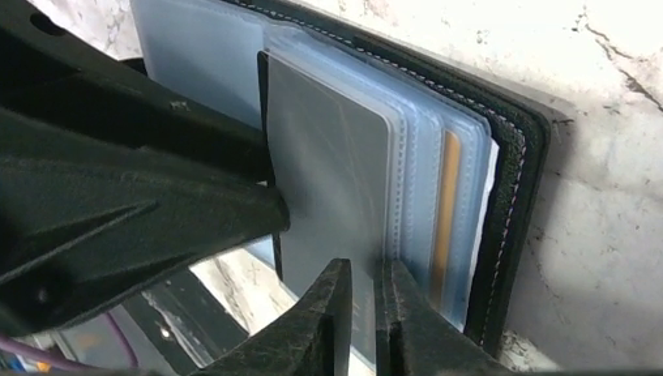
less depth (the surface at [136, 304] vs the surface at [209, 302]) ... surface at [209, 302]
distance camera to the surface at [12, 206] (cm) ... 15.4
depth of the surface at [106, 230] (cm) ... 16.0
